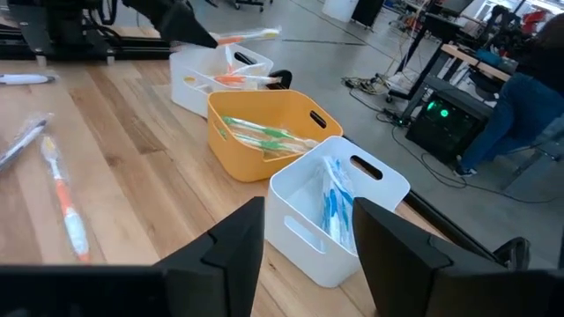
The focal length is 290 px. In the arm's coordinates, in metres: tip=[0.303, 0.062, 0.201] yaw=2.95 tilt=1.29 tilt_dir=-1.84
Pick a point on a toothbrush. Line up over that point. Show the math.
Toothbrush: pixel (73, 221)
Going straight down, the gripper lands: below the picture
Gap right in the picture ≈ -0.179 m
Gap up in the picture ≈ 0.121 m
Picture right, in the arm's axes = (cos(yaw), sin(yaw)) = (cos(2.95), sin(2.95)) = (-0.982, 0.190)
Picture up, in the arm's axes = (-sin(yaw), cos(yaw)) = (-0.190, -0.982)
Move = gap right * picture right + gap up * picture up = -0.179 * (-0.982, 0.190) + 0.121 * (-0.190, -0.982) = (0.153, -0.153) m
Target = tip + move = (0.303, 0.062) + (0.153, -0.153) = (0.456, -0.091) m
Distance to move = sqrt(0.153^2 + (-0.153)^2) = 0.216 m
Lined up to begin with (within 0.02 m)? 0.216 >= 0.02, so no
